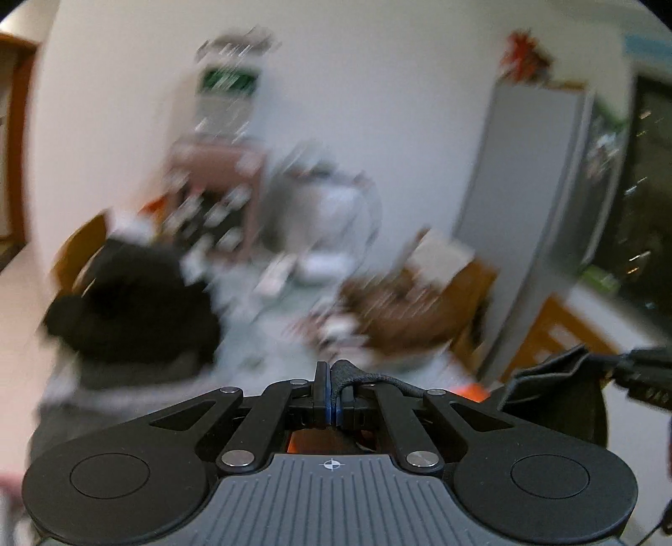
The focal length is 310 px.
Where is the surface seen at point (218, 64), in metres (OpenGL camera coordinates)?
(-0.302, 0.606, -0.635)

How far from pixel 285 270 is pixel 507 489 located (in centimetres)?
77.7

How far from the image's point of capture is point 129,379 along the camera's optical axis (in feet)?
1.250

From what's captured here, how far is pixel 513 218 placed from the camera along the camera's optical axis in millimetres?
1196

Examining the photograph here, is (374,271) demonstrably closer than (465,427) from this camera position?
No

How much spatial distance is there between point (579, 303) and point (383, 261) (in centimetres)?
115.3

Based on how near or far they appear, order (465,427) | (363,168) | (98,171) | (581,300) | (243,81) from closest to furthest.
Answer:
(465,427)
(243,81)
(98,171)
(363,168)
(581,300)

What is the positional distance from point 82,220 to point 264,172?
0.686m

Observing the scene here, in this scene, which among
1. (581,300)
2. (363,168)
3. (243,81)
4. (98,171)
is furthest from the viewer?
(581,300)

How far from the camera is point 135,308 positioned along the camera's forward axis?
37.7cm

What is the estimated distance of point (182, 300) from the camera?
416 millimetres

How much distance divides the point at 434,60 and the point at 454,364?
3.903 feet

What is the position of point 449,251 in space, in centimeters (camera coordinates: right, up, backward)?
(48.3, 17.4, -123.6)

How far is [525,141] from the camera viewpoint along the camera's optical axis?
3.535ft

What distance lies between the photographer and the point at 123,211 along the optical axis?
874 millimetres

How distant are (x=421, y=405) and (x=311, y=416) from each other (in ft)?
0.115

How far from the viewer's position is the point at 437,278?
1286mm

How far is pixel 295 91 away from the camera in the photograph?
90.7cm

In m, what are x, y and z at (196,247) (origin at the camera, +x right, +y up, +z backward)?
(-0.387, 0.132, -0.835)

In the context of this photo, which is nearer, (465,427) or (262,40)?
(465,427)

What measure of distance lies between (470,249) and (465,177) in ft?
1.162

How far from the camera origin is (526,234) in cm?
114.5

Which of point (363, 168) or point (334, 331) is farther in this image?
point (363, 168)
